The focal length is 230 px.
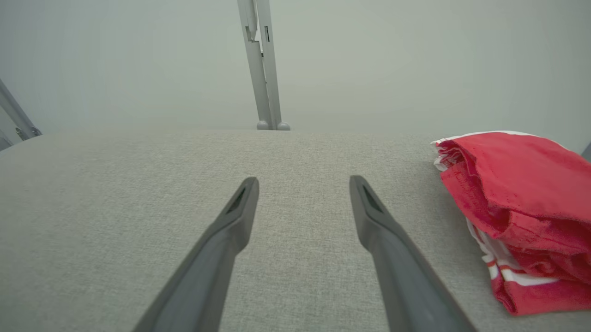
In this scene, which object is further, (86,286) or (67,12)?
(67,12)

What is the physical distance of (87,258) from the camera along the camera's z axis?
20.7cm

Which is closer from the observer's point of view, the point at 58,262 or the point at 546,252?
the point at 546,252

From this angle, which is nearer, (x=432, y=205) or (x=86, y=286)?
(x=86, y=286)

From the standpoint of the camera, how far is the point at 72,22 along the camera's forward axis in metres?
0.642

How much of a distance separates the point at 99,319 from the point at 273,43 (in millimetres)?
616

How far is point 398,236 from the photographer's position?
2.93 inches

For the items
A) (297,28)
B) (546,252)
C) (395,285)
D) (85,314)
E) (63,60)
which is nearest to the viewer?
(395,285)

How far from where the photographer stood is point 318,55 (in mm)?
592

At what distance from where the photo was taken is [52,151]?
1.285 ft

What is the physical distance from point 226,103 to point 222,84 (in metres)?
0.058

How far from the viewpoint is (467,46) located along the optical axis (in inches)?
20.75

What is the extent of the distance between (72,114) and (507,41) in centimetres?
140.5

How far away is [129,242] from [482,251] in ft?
1.070

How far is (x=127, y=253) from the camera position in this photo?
0.209m

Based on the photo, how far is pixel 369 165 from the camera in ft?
0.983

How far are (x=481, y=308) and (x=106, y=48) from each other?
3.267 ft

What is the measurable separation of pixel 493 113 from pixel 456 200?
60.5 centimetres

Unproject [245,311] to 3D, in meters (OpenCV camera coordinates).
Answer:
(-0.036, 0.109, 0.166)

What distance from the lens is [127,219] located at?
24.3 centimetres

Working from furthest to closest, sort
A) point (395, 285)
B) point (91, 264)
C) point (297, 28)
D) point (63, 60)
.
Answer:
point (63, 60)
point (297, 28)
point (91, 264)
point (395, 285)

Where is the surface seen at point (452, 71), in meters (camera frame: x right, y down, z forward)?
(0.395, -0.233, 0.563)

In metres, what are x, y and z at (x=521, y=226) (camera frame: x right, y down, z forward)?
(0.143, 0.039, 0.138)
